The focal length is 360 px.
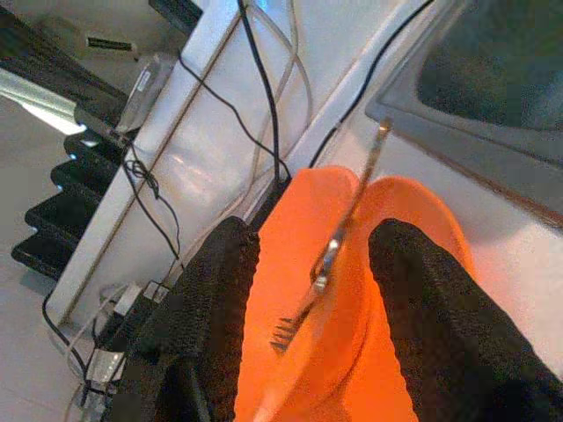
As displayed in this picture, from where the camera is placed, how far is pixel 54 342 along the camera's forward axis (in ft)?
2.128

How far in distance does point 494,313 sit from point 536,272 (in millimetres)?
86

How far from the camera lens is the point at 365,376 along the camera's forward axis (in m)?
0.182

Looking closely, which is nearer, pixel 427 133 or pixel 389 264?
pixel 389 264

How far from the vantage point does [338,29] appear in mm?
475

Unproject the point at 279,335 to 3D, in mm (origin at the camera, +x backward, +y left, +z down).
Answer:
(-263, 4, 91)

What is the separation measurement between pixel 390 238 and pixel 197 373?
0.188 ft

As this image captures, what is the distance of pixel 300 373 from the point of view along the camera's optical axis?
0.129 meters

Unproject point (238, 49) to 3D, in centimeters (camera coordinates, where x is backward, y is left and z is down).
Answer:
(-47.4, 6.2, -22.0)

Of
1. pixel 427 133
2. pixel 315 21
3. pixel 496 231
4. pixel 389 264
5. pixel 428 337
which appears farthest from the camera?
pixel 315 21

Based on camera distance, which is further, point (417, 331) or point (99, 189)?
point (99, 189)

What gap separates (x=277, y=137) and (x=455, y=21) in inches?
9.49

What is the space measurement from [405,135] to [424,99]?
6.0 cm

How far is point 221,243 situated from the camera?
89 millimetres

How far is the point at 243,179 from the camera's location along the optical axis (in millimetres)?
549

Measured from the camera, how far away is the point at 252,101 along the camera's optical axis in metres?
0.501

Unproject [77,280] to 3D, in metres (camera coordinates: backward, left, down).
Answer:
(-0.621, 0.365, 0.118)

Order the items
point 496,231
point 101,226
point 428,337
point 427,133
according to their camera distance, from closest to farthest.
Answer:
1. point 428,337
2. point 496,231
3. point 427,133
4. point 101,226

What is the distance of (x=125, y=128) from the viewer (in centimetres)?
46.8

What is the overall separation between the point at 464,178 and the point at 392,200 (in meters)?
0.044

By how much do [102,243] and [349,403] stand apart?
53.2 centimetres

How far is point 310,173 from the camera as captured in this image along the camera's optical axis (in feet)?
0.834

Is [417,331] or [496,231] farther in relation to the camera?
[496,231]
